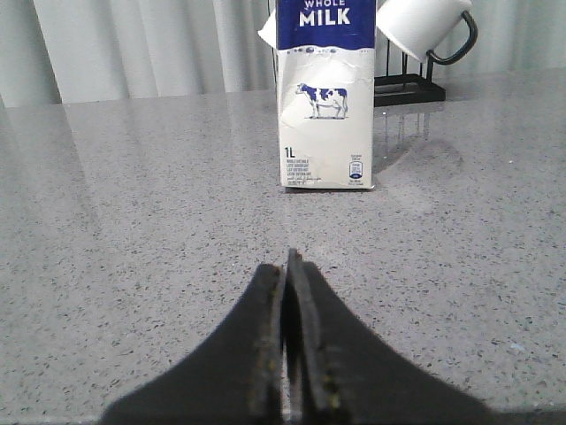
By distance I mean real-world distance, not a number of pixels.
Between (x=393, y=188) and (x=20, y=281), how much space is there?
0.275 meters

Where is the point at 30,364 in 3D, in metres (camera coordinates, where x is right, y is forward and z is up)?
(-0.123, 0.211, -0.083)

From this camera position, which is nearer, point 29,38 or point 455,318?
point 455,318

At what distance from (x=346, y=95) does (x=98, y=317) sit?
0.715ft

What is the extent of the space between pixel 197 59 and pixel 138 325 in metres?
0.611

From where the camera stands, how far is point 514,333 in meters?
0.204

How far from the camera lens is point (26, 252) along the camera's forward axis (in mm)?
310

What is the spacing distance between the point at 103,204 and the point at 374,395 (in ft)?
1.164

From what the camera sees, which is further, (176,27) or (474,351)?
(176,27)

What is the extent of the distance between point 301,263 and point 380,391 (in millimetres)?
55

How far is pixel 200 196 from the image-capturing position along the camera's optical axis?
373 mm

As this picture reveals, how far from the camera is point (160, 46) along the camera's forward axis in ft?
2.408

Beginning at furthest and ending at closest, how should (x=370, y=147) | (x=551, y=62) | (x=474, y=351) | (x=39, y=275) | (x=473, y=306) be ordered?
1. (x=551, y=62)
2. (x=370, y=147)
3. (x=39, y=275)
4. (x=473, y=306)
5. (x=474, y=351)

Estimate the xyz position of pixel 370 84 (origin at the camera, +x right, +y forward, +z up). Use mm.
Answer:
(63, 316, 79)

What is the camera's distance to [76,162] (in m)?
0.483

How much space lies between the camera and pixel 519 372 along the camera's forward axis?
0.604ft

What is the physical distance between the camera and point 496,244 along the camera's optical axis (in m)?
0.271

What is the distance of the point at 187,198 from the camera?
0.372 meters

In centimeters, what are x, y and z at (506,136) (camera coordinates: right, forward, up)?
(22.6, 44.4, 5.7)

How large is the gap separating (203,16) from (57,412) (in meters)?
0.668

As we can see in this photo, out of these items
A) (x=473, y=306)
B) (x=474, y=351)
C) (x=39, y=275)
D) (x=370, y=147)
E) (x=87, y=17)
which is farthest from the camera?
(x=87, y=17)

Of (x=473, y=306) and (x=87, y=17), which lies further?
(x=87, y=17)

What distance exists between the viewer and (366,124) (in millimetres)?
328
